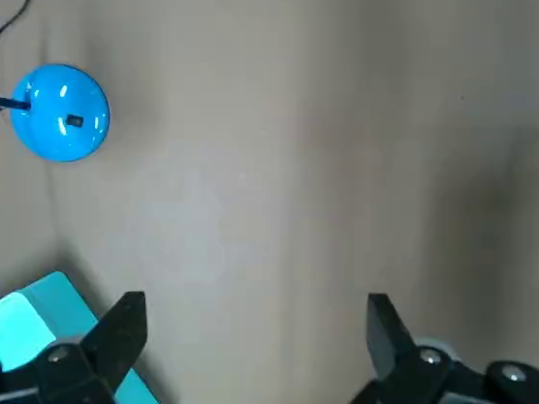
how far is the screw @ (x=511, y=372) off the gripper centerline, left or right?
Estimate: 6.5cm right.
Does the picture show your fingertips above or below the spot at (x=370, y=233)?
The fingertips appear below the spot at (x=370, y=233) in the picture.
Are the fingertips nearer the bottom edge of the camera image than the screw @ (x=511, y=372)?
No.
